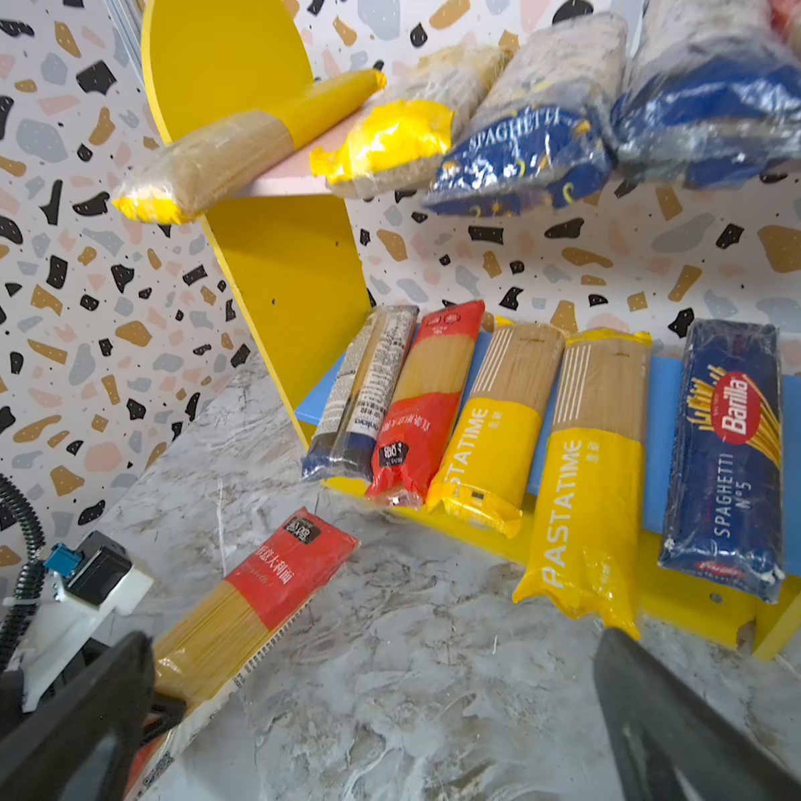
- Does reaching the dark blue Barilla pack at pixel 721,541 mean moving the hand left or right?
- Confirmed: right.
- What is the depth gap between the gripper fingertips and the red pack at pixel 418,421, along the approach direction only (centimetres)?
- I'd say 31.7 centimetres.
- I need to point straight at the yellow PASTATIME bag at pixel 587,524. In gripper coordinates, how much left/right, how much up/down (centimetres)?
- The sideways and vertical offset from the gripper's axis to the yellow PASTATIME bag at pixel 587,524 is 16.0 centimetres to the right and 14.0 centimetres down.
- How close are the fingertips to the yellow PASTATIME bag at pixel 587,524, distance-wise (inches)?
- 11.3 inches.
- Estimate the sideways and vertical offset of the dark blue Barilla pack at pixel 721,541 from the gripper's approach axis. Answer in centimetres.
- It's 23.2 centimetres to the right and 12.6 centimetres down in the gripper's frame.
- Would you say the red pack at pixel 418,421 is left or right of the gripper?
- For the red pack at pixel 418,421, it's right.
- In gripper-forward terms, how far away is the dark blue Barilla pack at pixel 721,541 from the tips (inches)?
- About 6.3 inches along the axis.
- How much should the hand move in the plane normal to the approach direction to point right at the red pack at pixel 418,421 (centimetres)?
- To line the gripper up with the red pack at pixel 418,421 in its own frame, it should move 4.6 centimetres to the right and 12.8 centimetres down.
